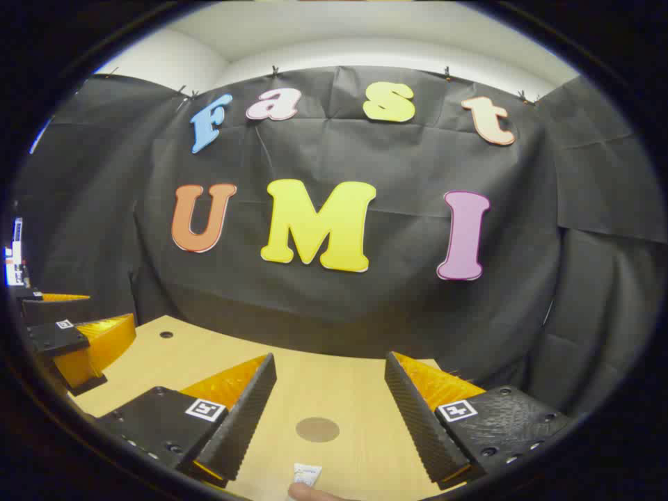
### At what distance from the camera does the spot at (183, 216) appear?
around 788 mm

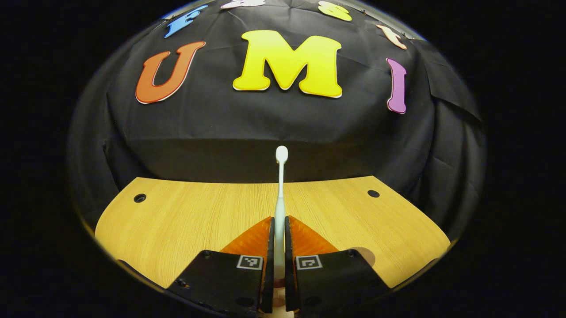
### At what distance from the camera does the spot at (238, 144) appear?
around 405 mm

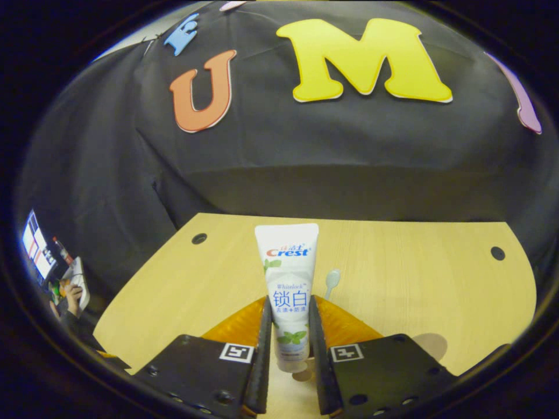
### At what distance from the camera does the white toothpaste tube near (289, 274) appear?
around 108 mm

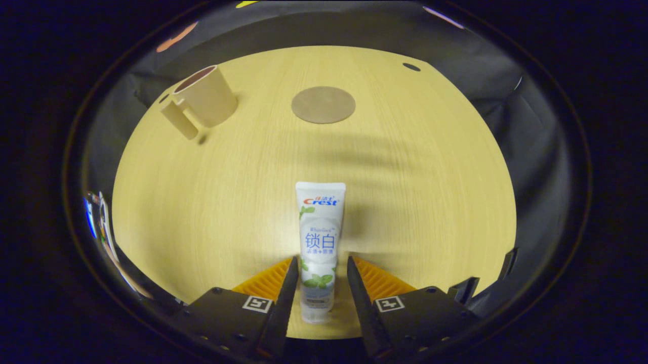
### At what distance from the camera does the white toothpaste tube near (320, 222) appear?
around 130 mm

